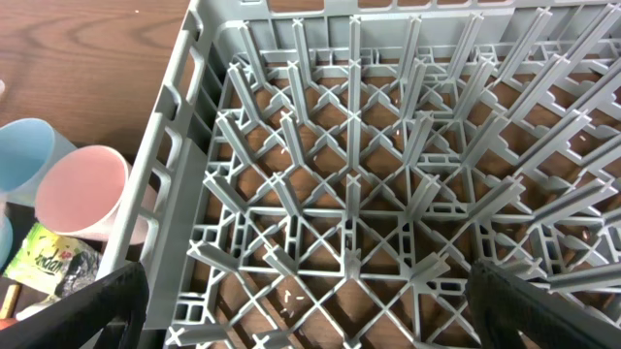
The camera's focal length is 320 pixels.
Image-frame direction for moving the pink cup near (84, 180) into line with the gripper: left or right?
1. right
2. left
1.

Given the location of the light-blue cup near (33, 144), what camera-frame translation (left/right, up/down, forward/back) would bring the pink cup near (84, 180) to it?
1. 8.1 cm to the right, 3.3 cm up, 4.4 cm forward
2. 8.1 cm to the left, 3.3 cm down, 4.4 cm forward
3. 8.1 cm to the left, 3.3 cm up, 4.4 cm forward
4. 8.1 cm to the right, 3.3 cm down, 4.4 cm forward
3.

